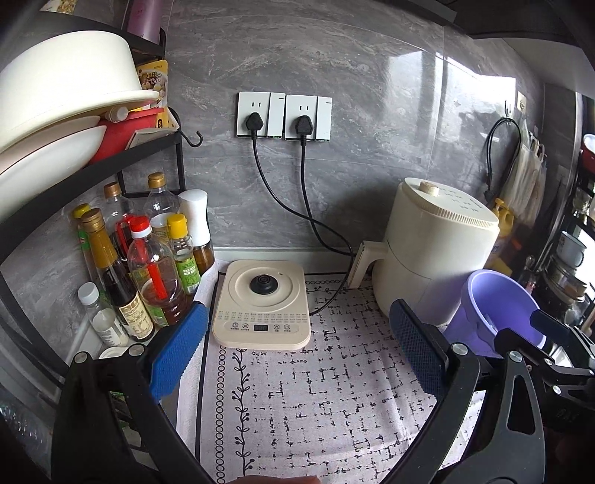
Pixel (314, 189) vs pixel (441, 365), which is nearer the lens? Pixel (441, 365), by the look of it.
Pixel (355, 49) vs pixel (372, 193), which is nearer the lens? Pixel (355, 49), by the look of it.
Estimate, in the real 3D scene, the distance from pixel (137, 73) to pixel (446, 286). Straight line: 68.0cm.
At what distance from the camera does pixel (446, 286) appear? Around 33.6cm.
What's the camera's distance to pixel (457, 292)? About 34.1cm.
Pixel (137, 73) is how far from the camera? Maybe 25.6cm.
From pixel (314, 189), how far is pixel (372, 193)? It comes to 13.4cm.
